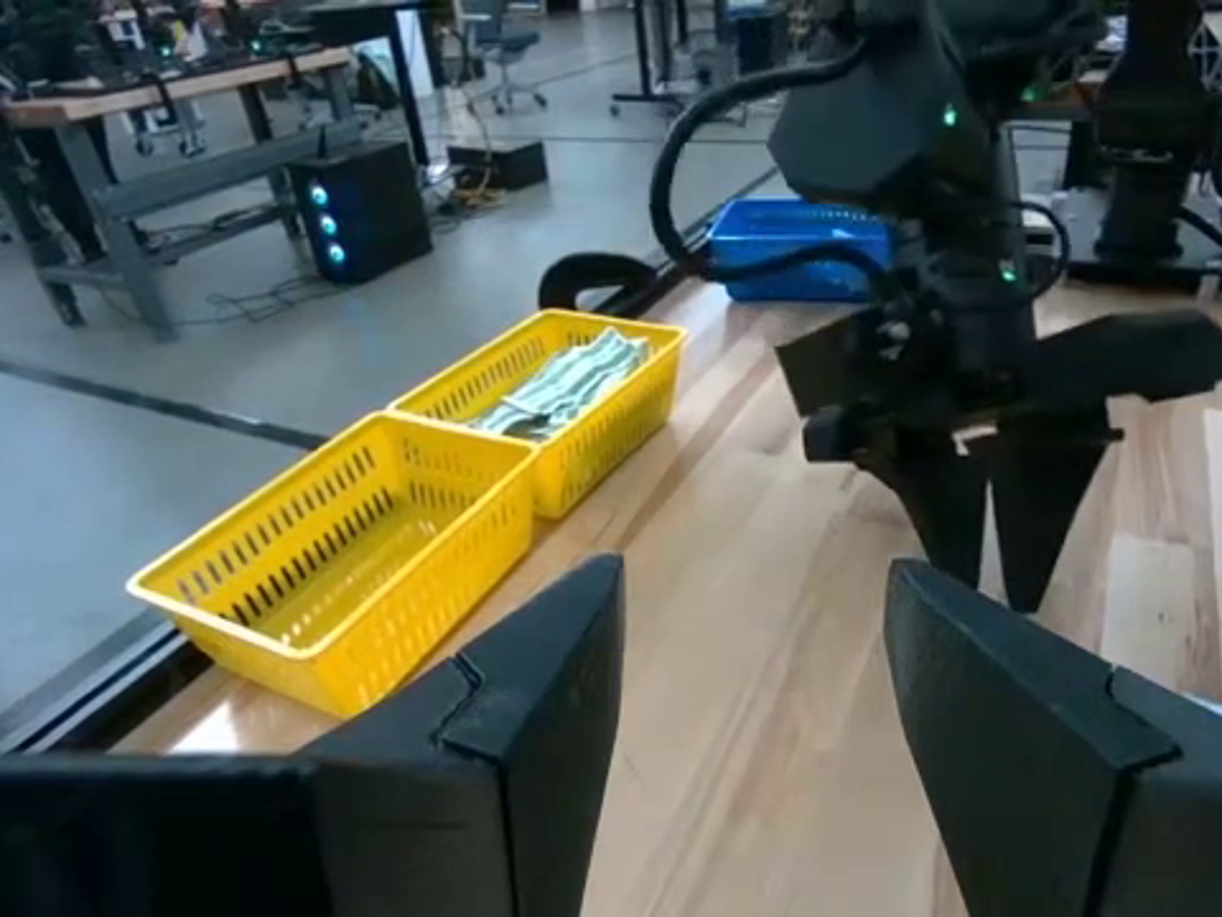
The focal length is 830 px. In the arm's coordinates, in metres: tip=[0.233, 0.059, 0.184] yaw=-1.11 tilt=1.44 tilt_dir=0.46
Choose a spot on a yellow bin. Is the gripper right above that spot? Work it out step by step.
Yellow bin: at (319, 587)
Spot straight below the gripper: below the picture
Error right in the picture ≈ -0.208 m
Error up in the picture ≈ 0.252 m
Picture right, in the arm's axes = (cos(yaw), sin(yaw)) = (cos(-1.11), sin(-1.11)) = (0.445, -0.896)
Picture up, in the arm's axes = (-sin(yaw), cos(yaw)) = (0.896, 0.445)
Move = error right × picture right + error up × picture up = -0.208 × (0.445, -0.896) + 0.252 × (0.896, 0.445) = (0.133, 0.299) m
Target = tip + move = (0.233, 0.059) + (0.133, 0.299) = (0.366, 0.358) m
Length of the move = √(0.133² + 0.299²) = 0.327 m
Lined up (within 0.02 m)? 0.327 ≥ 0.02, so no
